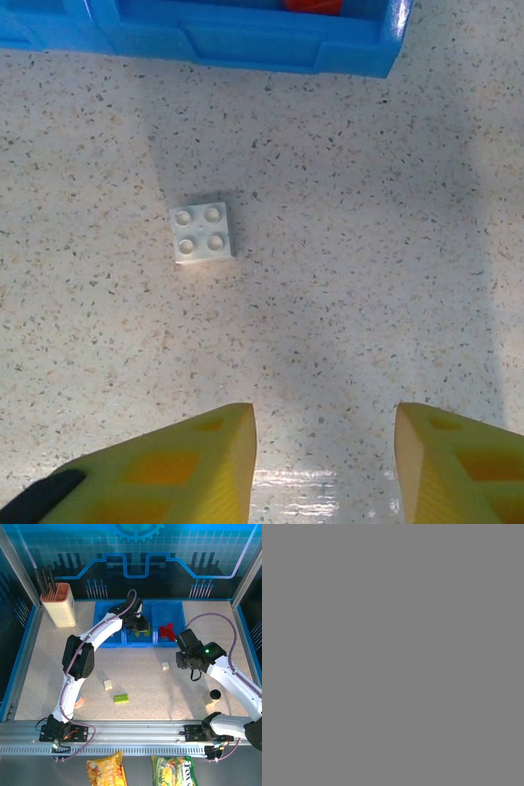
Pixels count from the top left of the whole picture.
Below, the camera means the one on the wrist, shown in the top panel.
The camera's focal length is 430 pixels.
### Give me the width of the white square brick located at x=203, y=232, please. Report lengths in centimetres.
around 3.1 cm

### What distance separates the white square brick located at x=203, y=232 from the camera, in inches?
around 9.5 in

